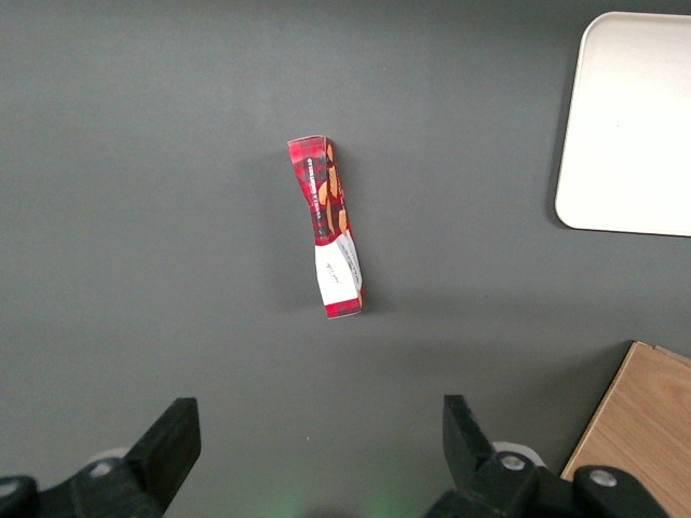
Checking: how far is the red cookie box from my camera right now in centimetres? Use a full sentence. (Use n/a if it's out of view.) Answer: The camera's distance to the red cookie box comes out to 48.4 centimeters.
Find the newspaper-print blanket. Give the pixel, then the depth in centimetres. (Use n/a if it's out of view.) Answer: n/a
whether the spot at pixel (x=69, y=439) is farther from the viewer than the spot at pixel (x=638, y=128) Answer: Yes.
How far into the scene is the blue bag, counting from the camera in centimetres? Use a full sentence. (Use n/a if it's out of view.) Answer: n/a
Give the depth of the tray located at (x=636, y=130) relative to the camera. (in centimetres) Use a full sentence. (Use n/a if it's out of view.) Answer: Seen from the camera, the tray located at (x=636, y=130) lies at a depth of 54.4 centimeters.
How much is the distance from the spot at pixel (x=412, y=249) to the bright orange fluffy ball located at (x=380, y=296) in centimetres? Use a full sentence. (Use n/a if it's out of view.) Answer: n/a
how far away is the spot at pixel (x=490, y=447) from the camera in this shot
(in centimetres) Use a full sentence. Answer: The spot at pixel (x=490, y=447) is at a depth of 11.5 centimeters.
